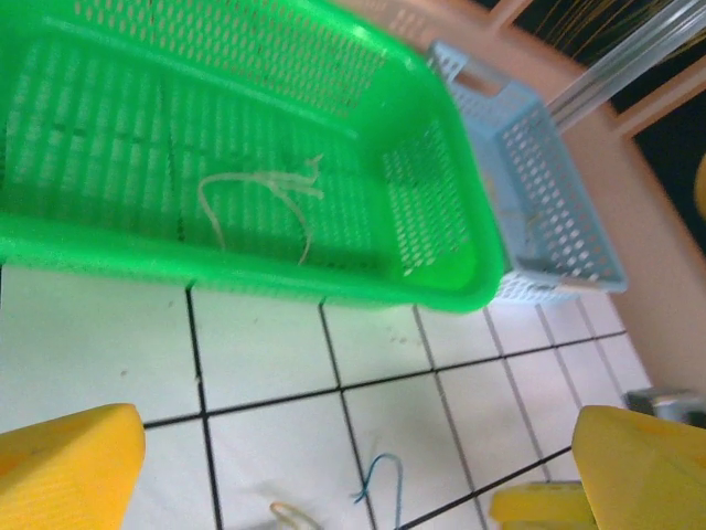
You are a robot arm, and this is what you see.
Along the gripper's own axes, the green basket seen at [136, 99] is offset from the fingertips by 16 cm to the left, 4 cm up and 28 cm forward.
